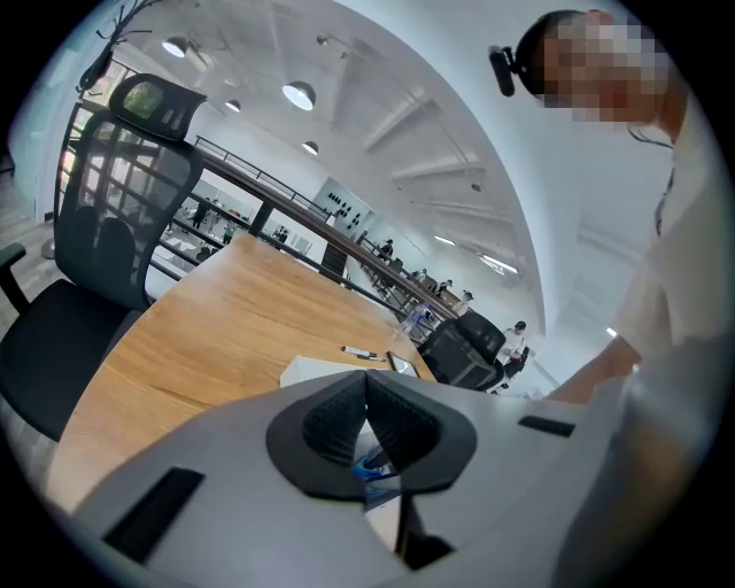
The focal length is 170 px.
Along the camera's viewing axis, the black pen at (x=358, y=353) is 0.54 meters out.
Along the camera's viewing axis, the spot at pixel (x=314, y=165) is 5.07 meters out.
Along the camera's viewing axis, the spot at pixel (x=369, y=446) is 0.28 meters out.
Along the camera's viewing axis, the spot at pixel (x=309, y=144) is 3.88 meters out.
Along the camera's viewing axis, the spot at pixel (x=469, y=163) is 2.65 meters out.
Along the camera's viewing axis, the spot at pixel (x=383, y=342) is 0.73 meters out.
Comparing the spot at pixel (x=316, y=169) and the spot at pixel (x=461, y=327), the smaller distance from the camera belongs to the spot at pixel (x=461, y=327).
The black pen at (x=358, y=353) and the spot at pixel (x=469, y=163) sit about 3.98 meters from each other.
